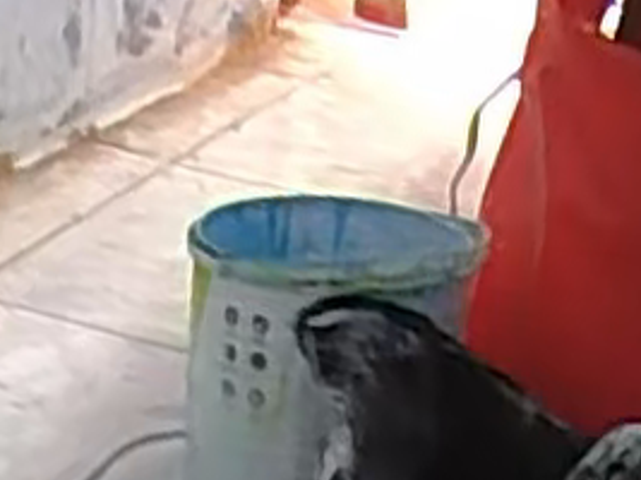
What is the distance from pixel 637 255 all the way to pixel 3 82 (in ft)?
2.75

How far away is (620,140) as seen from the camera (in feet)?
3.49

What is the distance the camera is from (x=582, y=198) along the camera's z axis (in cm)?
107.3

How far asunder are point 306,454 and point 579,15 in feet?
1.10

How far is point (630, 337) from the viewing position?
1.07 meters

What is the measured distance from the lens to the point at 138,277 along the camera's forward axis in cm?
145.8

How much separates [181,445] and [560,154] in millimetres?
329

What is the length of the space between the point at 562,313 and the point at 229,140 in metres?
0.88

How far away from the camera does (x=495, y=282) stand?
109.4 centimetres

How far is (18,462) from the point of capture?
1155 millimetres

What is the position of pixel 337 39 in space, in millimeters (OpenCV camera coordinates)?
(23, -278, 2314)

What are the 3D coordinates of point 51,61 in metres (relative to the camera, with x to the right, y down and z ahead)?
(-0.287, -0.191, 1.782)

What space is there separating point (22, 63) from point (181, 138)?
9.10 inches

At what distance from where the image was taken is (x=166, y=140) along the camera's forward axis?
6.151 ft

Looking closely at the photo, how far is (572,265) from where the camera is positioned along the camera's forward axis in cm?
108.6

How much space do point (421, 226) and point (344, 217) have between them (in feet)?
0.21

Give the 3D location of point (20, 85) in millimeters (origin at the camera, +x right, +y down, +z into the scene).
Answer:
(-311, -160, 1728)

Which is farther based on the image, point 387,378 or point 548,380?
point 548,380

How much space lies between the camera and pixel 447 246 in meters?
1.03
